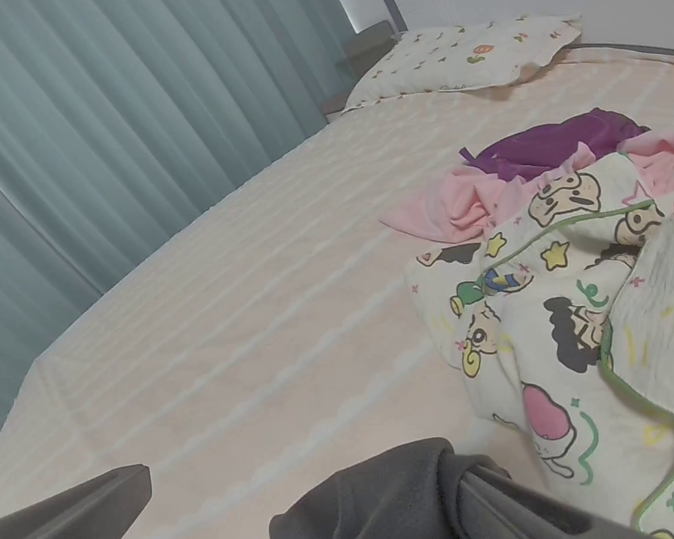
sensor-to-point at (x=161, y=310) distance ... 530 millimetres.
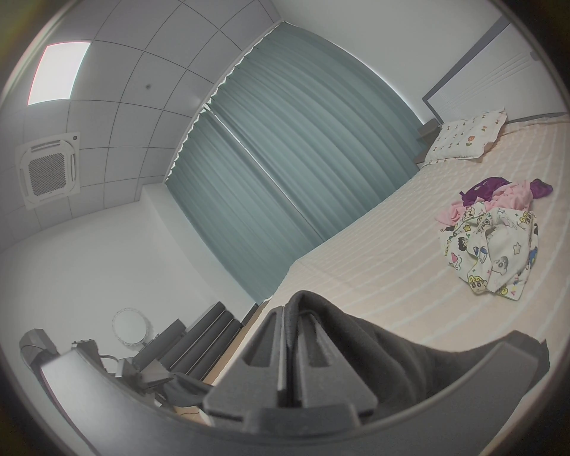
sensor-to-point at (x=350, y=269) distance ... 701 millimetres.
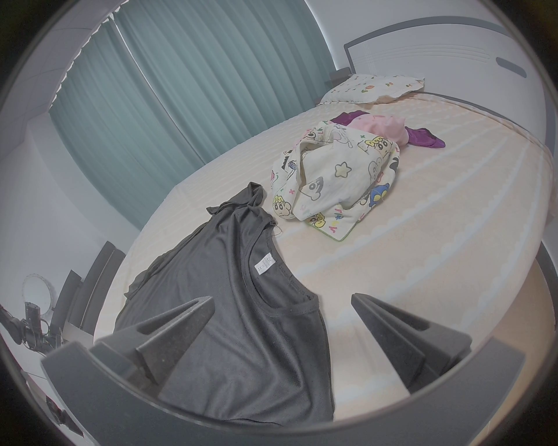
sensor-to-point at (x=302, y=280) distance ... 189 millimetres.
